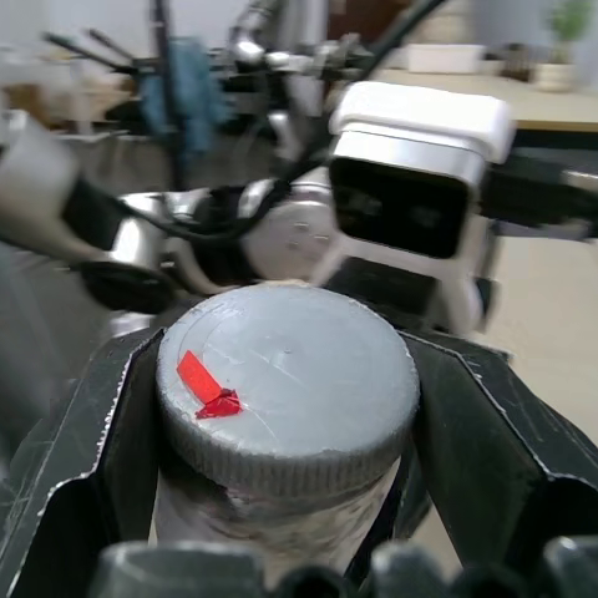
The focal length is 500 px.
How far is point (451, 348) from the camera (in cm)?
8.2
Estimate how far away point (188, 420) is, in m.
0.073
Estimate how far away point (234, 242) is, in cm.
29.5
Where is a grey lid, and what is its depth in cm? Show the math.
Position in the image: (322, 376)
Edges: (160, 391), (417, 391)
Apparent size = 417 − 160 = 257 px
Actual size ≈ 4.2 cm
Distance from the camera = focal length × actual size / apparent size = 500 × 4.2 / 257 = 8.2 cm
